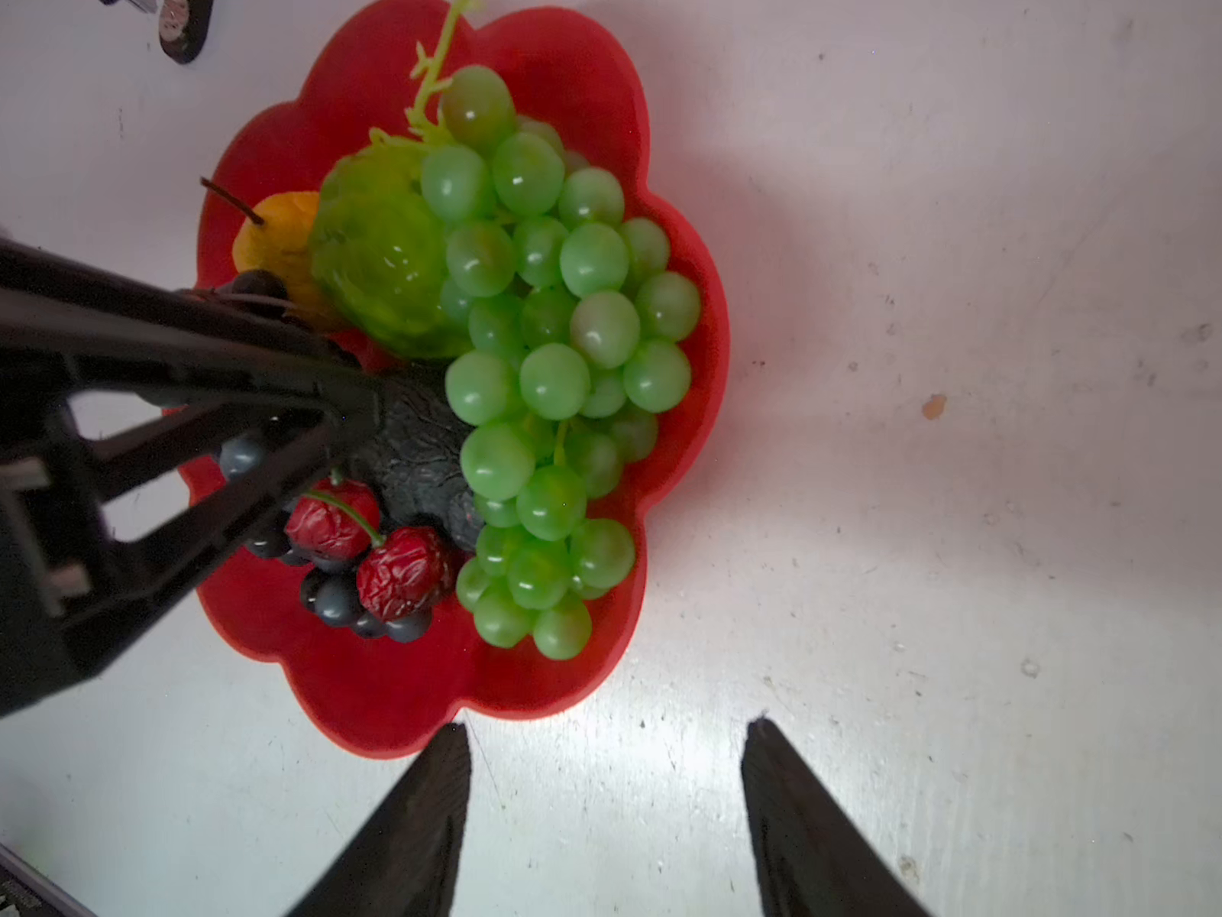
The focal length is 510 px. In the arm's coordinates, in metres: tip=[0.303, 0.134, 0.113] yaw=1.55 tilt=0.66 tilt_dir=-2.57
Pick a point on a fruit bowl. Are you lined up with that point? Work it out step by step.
Fruit bowl: pixel (378, 692)
Where the gripper would land, going straight down: (711, 623)
Gap right in the picture ≈ -0.118 m
Gap up in the picture ≈ -0.025 m
Picture right, in the arm's axes = (cos(yaw), sin(yaw)) = (cos(1.55), sin(1.55)) = (0.021, 1.000)
Picture up, in the arm's axes = (-sin(yaw), cos(yaw)) = (-1.000, 0.021)
Move = gap right × picture right + gap up × picture up = -0.118 × (0.021, 1.000) + (-0.025) × (-1.000, 0.021) = (0.023, -0.119) m
Target = tip + move = (0.303, 0.134) + (0.023, -0.119) = (0.326, 0.015) m
Distance to move = √(0.023² + (-0.119)²) = 0.121 m
Lined up (within 0.02 m)? 0.121 ≥ 0.02, so no
